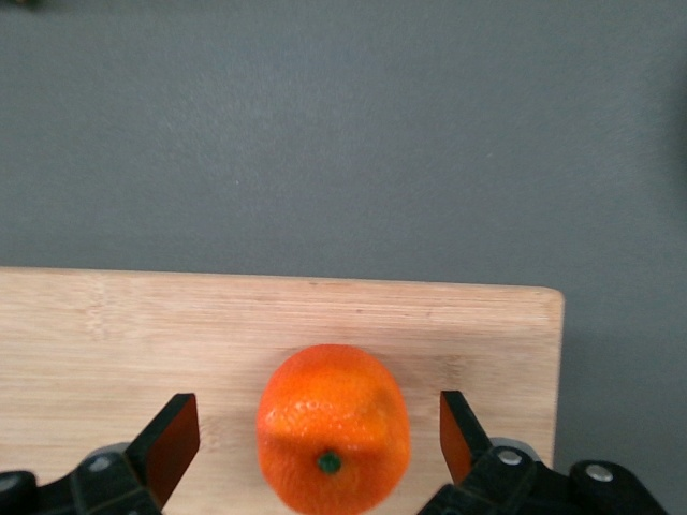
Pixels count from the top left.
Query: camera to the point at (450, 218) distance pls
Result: ~8.9 inches
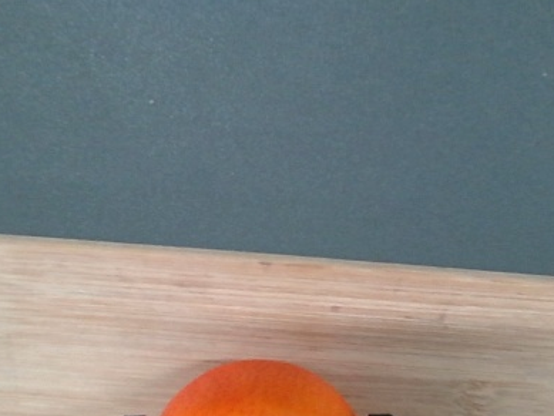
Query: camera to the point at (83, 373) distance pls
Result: ~7.2 inches
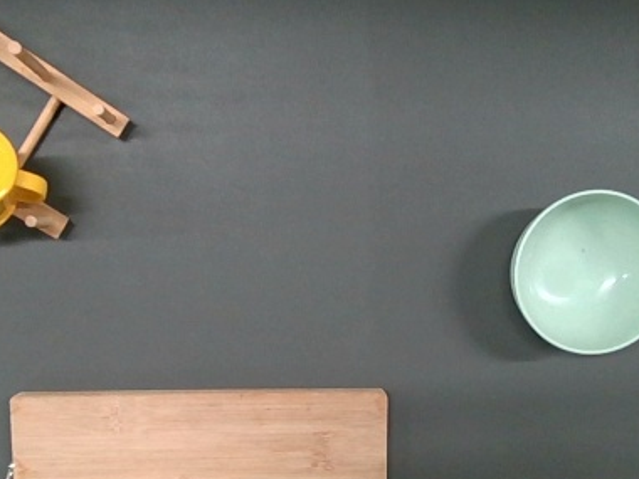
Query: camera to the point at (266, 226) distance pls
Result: ~22.7 inches
